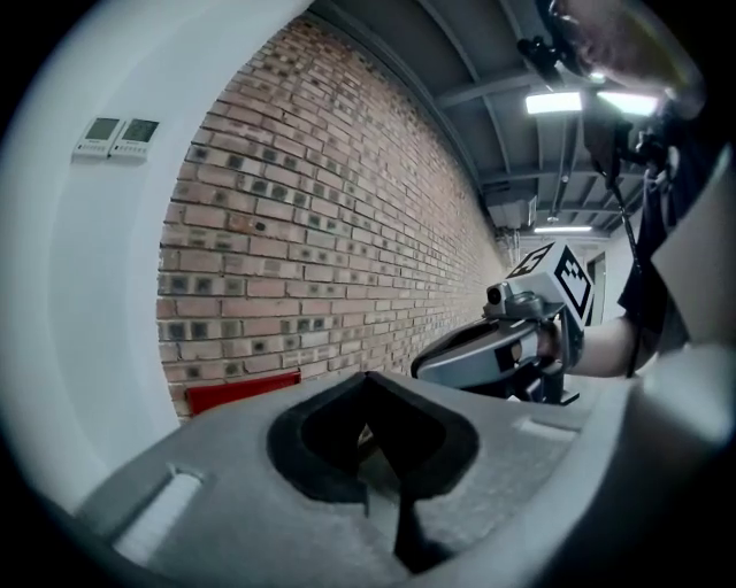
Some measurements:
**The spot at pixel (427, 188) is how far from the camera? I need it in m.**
1.122 m.

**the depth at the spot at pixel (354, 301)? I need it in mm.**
It's 735 mm away.

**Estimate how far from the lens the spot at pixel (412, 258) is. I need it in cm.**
About 102.3 cm from the camera.

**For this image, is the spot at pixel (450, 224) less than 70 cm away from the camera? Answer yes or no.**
no

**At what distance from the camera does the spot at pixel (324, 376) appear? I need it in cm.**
Maybe 65.3 cm.

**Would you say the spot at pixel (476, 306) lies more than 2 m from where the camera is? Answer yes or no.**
yes

